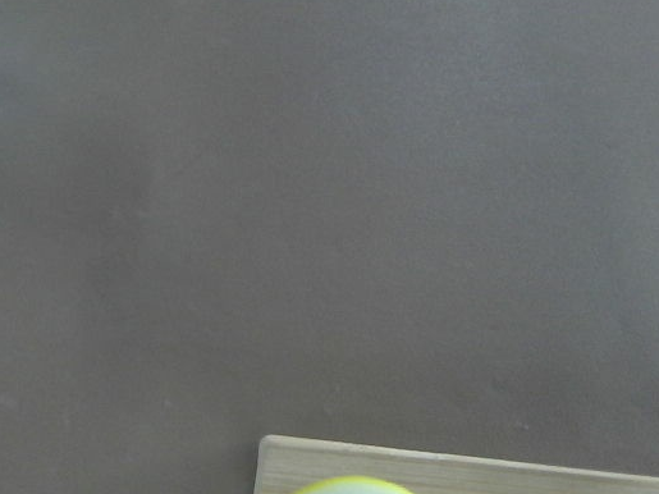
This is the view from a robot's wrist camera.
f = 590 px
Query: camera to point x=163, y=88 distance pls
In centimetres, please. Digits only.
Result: 29.4
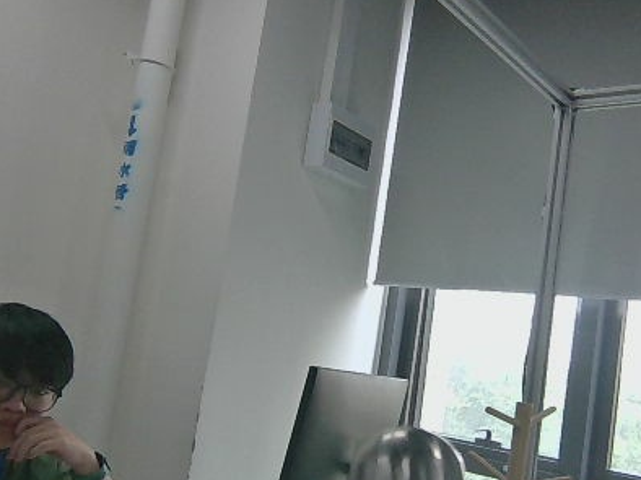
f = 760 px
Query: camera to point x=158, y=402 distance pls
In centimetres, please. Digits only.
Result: 229.5
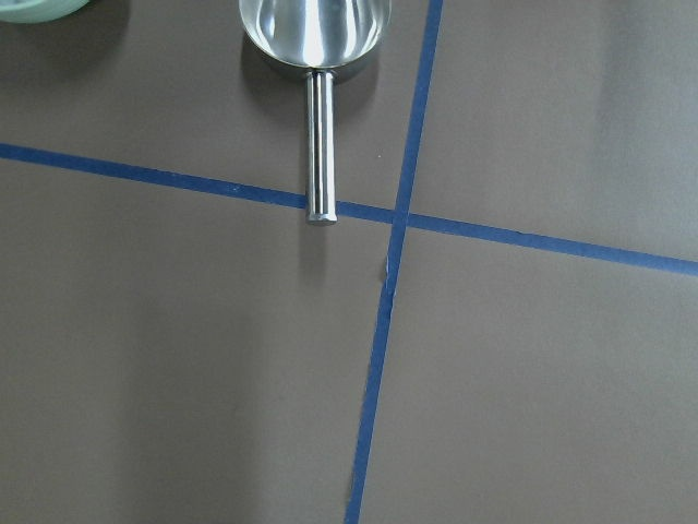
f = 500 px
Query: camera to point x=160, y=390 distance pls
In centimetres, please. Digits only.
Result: 34.9
